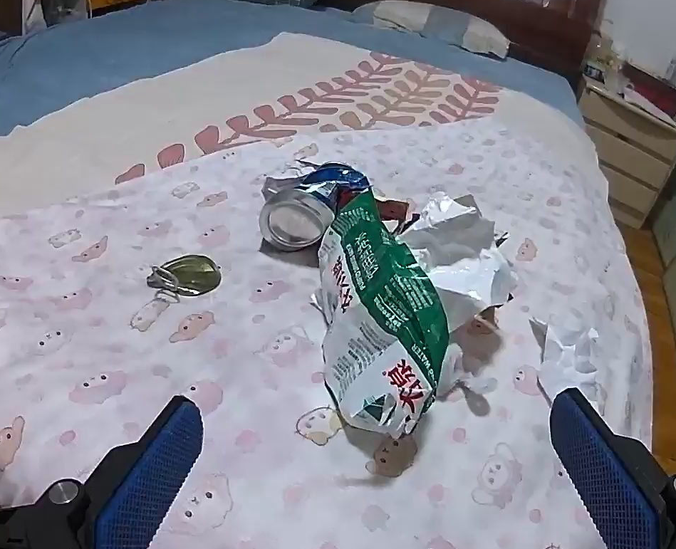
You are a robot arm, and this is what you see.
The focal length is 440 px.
Input: How far away from the viewer does the spot at <199, 381> sit? Reply in plain English.
Output: 22.4 centimeters from the camera.
Input: Depth estimate for the spot at <580, 72>, please. Reply in plain English.
Output: About 149.2 centimeters.
Input: Which of the spot at <211, 207> and the spot at <580, 459> is at the front, depth-wise? Reply in plain English.
Output: The spot at <580, 459>, by the look of it.
